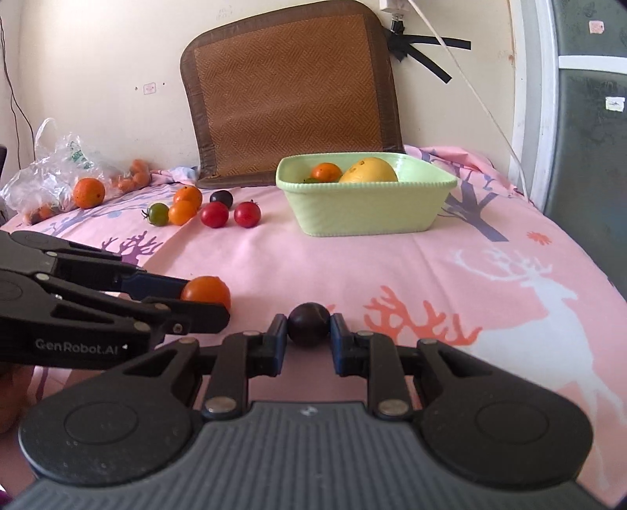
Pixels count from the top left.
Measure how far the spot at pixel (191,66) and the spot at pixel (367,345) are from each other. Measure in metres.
0.593 m.

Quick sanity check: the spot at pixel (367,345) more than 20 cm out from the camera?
No.

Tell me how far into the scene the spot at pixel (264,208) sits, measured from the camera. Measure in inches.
13.8 in.

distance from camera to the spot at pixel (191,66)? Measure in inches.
18.2 in.

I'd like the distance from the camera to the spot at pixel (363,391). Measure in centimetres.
13.1 cm.

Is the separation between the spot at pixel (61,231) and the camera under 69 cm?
Yes.

